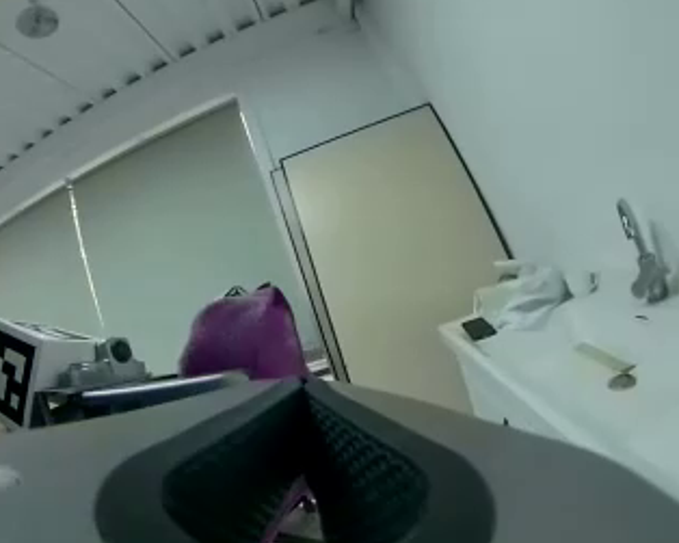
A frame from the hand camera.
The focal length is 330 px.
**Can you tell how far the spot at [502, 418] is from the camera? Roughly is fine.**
About 0.9 meters

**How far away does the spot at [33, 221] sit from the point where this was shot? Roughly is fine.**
About 2.4 meters

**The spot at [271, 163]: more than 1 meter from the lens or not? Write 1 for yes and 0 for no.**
1

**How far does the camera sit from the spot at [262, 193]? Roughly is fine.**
About 2.2 meters

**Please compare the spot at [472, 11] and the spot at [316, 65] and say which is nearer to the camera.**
The spot at [472, 11]

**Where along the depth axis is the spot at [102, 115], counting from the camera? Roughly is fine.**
About 2.0 meters

